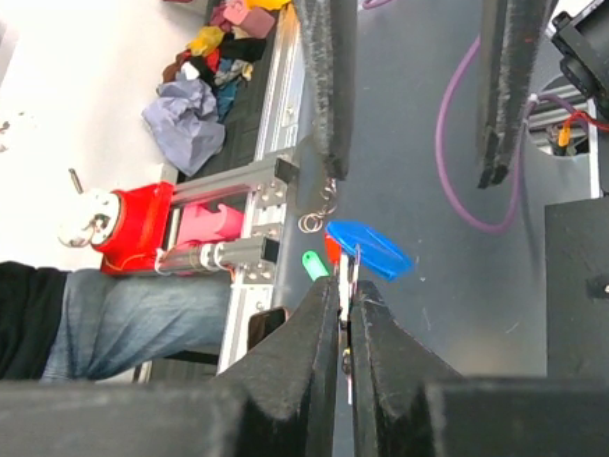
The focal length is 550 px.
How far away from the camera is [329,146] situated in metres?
0.107

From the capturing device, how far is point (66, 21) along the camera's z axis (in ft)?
7.522

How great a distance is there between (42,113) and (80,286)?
137.3cm

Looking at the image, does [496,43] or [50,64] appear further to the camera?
[50,64]

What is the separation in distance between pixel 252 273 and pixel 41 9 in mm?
1974

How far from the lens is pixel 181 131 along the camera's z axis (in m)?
2.410

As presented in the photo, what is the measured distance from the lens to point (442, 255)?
22.95 inches

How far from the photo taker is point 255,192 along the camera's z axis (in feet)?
2.760

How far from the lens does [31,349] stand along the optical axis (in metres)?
1.049

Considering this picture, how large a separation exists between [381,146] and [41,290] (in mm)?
749

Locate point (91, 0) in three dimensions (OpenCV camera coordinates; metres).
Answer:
(-0.900, -0.967, 2.385)

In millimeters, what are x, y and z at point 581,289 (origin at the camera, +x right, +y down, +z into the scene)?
(247, 54, 469)

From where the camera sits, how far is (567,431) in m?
0.031

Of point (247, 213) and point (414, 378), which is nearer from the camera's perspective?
point (414, 378)

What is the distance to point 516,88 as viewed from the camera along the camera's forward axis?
9.7 centimetres

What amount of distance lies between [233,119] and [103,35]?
25.13 inches

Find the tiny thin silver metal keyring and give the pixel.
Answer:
(319, 222)

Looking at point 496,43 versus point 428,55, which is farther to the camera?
point 428,55
